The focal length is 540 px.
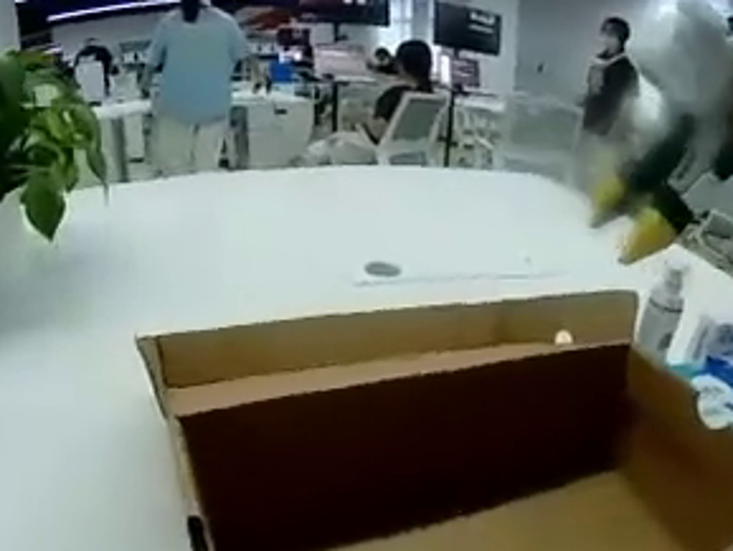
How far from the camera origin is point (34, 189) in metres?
0.429

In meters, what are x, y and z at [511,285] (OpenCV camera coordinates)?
(0.171, 0.007, 0.619)

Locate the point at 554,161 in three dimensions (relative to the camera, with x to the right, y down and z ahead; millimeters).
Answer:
(1043, -669, 2817)

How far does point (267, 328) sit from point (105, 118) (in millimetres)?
2939

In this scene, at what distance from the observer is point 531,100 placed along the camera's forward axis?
264.6cm

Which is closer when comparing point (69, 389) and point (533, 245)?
point (69, 389)

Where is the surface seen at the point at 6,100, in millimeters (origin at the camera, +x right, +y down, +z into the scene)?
(-317, -185, 398)

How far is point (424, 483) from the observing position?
0.289 m

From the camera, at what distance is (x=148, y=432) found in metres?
0.331

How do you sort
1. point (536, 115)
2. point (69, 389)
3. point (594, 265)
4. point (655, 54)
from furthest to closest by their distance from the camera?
point (536, 115), point (594, 265), point (69, 389), point (655, 54)

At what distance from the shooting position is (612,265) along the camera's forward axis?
747mm

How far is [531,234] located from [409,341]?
1.559ft

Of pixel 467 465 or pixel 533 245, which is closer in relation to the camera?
pixel 467 465

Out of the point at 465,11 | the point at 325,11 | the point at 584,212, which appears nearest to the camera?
the point at 584,212

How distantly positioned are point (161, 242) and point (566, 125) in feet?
8.525

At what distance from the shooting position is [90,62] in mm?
4576

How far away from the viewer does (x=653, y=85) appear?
0.330 metres

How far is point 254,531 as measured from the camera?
0.835 ft

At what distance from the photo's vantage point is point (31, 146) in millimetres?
462

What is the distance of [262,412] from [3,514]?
0.186 m

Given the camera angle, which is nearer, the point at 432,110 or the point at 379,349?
the point at 379,349

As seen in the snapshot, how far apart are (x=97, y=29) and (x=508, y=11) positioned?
4769mm

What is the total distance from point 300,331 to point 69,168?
0.347 meters
